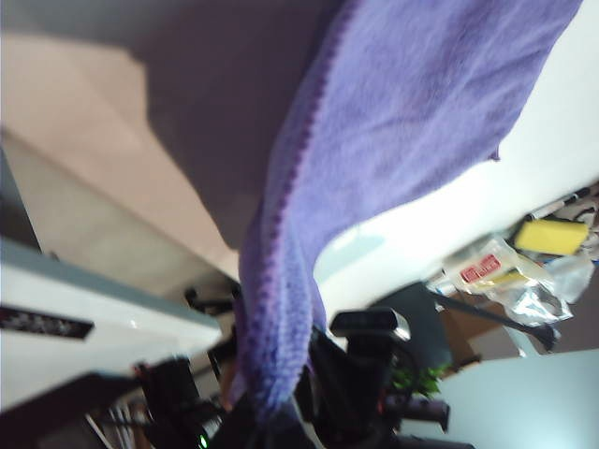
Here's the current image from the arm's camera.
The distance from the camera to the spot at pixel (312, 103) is 169 millimeters.
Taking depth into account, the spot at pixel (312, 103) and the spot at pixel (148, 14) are 66 millimeters apart.
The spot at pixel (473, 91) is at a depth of 254 millimeters.
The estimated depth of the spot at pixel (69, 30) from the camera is 123 millimeters.
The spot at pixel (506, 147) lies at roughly 391 millimeters from the camera.
